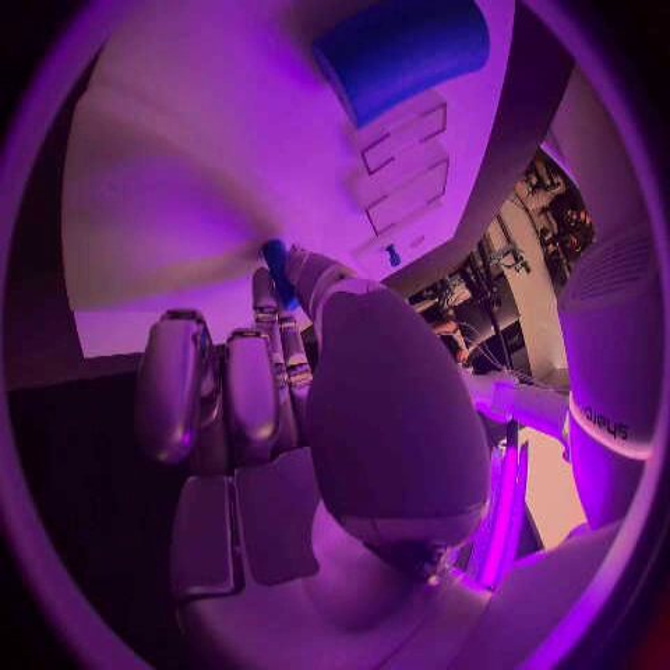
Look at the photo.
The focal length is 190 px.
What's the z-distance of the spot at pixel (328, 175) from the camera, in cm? It's roughly 10.2 centimetres from the lens.
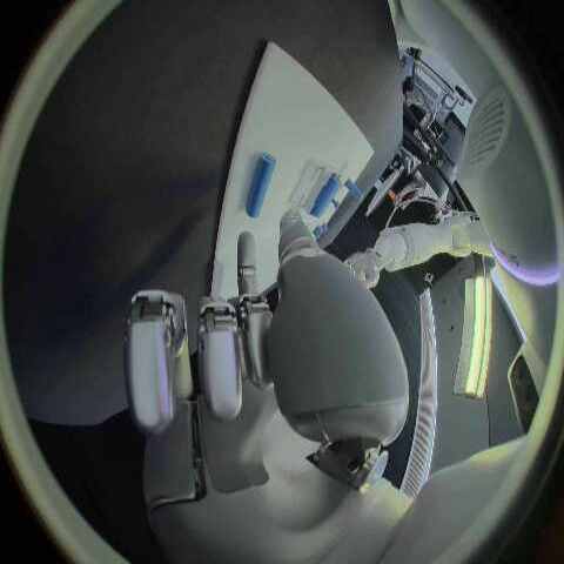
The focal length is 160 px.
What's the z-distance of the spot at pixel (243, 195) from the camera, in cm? It's roughly 14.5 centimetres from the lens.
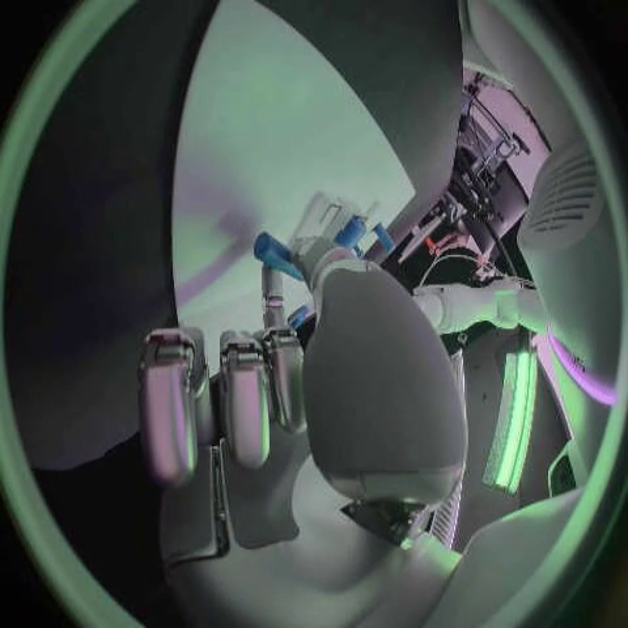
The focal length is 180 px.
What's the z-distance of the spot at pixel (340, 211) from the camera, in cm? It's roughly 15.2 centimetres from the lens.
